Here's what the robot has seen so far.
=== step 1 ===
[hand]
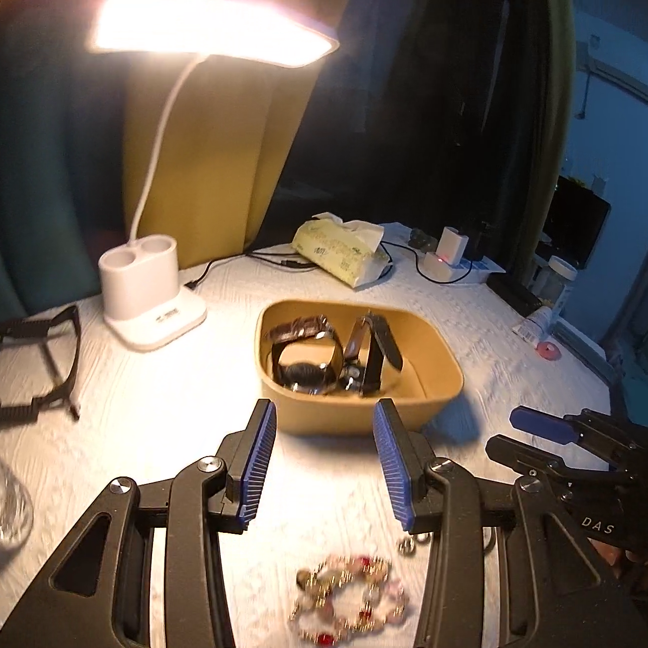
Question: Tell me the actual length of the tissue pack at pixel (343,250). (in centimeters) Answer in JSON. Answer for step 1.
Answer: {"answer_cm": 13.6}

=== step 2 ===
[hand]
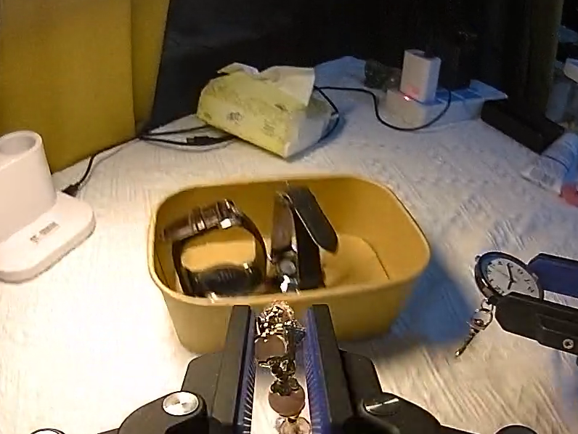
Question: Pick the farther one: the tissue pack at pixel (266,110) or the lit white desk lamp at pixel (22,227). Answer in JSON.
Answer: {"answer": "tissue pack"}

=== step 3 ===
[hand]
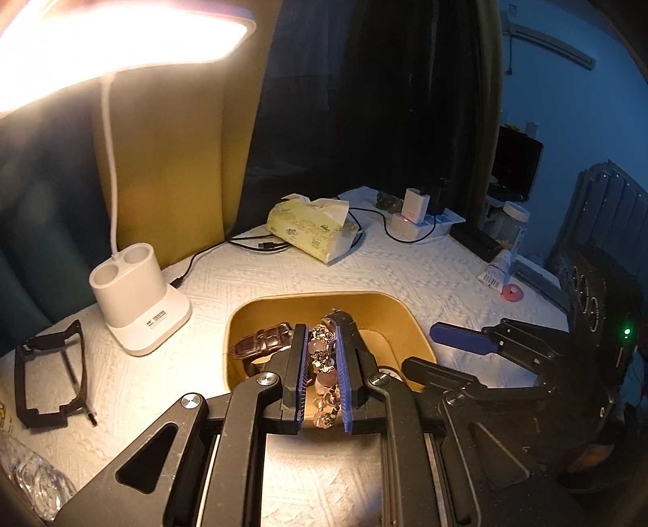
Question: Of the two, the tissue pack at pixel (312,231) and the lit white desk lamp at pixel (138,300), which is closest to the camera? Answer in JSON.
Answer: {"answer": "lit white desk lamp"}

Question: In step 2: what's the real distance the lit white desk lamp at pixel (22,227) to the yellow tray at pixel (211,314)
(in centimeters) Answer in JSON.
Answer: {"answer_cm": 20.1}

